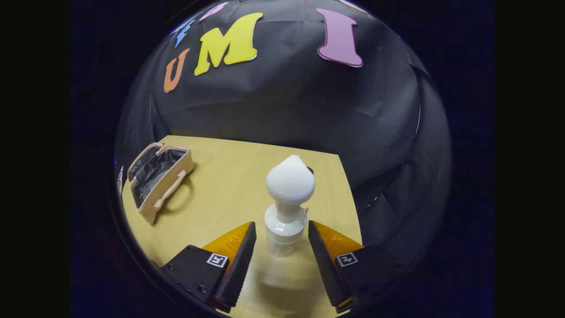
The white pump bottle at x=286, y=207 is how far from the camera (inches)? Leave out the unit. 4.7
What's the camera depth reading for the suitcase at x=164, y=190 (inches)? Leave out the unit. 11.4
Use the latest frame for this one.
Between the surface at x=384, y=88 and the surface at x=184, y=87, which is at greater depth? surface at x=184, y=87
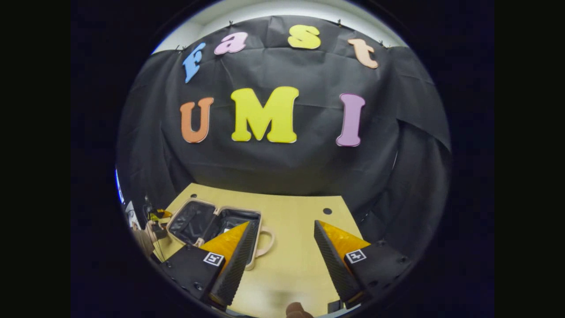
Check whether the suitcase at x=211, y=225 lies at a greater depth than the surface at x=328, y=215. No
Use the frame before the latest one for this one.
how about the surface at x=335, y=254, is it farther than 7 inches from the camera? No
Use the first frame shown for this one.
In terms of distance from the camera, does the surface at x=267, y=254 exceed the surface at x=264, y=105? No
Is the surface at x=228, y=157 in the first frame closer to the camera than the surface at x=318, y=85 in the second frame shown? Yes
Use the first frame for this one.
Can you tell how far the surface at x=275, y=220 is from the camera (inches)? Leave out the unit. 5.8
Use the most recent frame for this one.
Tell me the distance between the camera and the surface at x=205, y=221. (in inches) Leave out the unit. 21.7
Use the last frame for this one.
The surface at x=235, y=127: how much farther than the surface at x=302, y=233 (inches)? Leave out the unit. 5.2
